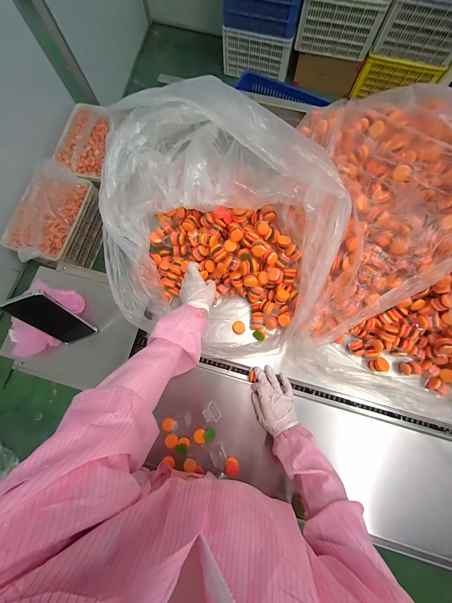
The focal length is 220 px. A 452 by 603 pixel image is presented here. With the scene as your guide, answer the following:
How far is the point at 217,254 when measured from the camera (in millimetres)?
503

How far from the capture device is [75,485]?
0.684 feet

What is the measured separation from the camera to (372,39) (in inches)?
53.36

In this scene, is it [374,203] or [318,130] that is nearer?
[374,203]

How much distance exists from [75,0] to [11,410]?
2.24 m

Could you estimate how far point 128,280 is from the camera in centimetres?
52.0

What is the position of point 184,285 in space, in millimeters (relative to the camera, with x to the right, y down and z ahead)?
(-94, -37, 504)

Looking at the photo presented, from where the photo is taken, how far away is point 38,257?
3.794ft

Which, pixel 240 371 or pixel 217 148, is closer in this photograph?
pixel 217 148

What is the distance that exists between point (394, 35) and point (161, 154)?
1849 mm

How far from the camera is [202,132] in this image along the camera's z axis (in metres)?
0.47

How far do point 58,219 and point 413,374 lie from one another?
156.9 cm

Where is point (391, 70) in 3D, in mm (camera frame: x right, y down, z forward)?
(1065, -1478, 1441)

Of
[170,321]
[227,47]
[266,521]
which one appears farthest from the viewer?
[227,47]

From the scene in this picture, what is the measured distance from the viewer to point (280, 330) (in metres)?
0.55

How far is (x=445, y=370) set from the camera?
52.1 centimetres

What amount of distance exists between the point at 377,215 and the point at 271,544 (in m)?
0.55

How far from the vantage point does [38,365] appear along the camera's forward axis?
602 millimetres

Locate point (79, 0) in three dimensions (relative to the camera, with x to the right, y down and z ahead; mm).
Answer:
(-778, -1590, 1189)

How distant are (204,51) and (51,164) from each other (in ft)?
5.91

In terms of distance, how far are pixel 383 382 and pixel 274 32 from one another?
2.11m

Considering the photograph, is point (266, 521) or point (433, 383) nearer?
point (266, 521)

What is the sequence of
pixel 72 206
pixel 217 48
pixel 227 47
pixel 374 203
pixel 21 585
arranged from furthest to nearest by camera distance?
pixel 217 48, pixel 227 47, pixel 72 206, pixel 374 203, pixel 21 585
